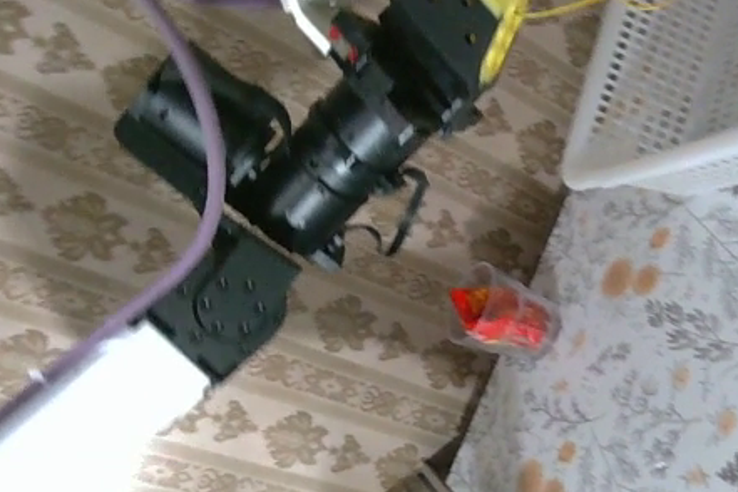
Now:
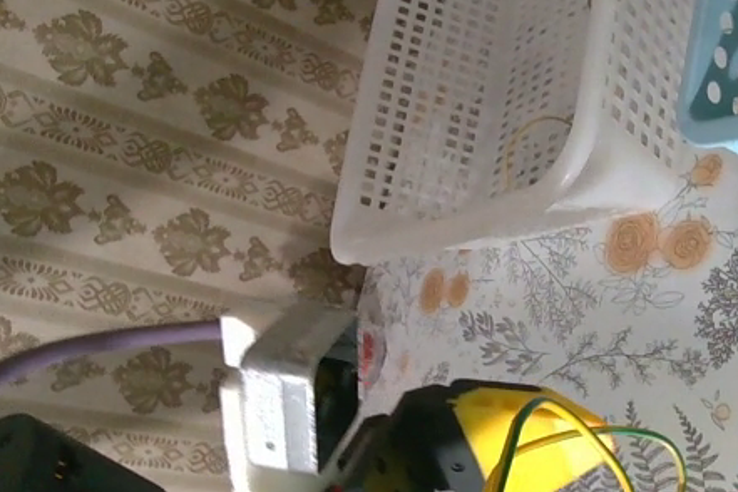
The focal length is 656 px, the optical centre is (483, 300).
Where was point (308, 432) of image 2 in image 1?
moved
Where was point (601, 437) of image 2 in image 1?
moved
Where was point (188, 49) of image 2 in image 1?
hidden
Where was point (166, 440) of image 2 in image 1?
[346, 378]
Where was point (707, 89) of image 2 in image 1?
out of view
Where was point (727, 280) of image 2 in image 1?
out of view
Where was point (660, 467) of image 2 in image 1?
out of view
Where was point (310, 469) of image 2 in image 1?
moved
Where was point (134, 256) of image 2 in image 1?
hidden
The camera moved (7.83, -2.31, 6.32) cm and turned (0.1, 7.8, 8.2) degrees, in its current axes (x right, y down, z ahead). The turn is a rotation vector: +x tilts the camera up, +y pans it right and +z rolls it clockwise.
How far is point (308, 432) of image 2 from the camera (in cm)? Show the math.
In image 1: it moved, so can't triangulate
Estimated depth ≈ 19.1 cm
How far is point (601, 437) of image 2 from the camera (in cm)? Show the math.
In image 1: it moved, so can't triangulate
Estimated depth ≈ 25.8 cm
